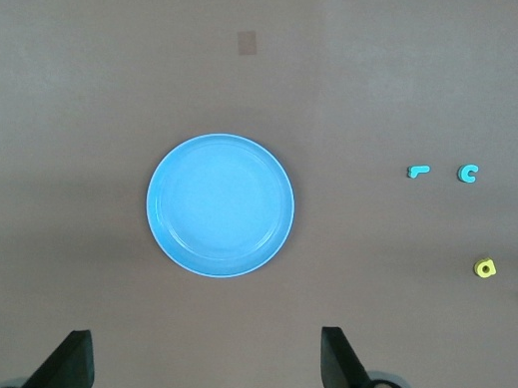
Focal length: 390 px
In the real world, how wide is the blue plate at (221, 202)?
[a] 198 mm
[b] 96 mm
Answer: [a]
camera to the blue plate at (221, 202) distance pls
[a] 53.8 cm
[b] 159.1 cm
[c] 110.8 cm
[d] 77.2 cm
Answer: [a]
